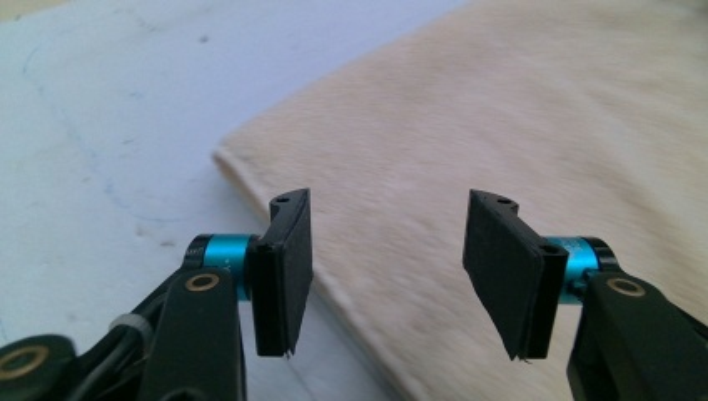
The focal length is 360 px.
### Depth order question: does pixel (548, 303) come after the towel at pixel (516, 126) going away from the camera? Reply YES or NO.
NO

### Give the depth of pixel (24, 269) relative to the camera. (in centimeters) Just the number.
14

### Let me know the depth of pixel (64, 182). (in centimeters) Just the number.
17

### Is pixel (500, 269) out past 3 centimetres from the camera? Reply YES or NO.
YES

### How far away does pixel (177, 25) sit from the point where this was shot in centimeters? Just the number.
23

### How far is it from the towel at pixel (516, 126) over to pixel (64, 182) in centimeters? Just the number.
23

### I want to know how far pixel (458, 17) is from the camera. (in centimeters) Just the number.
25

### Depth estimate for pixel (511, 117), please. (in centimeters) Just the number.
20

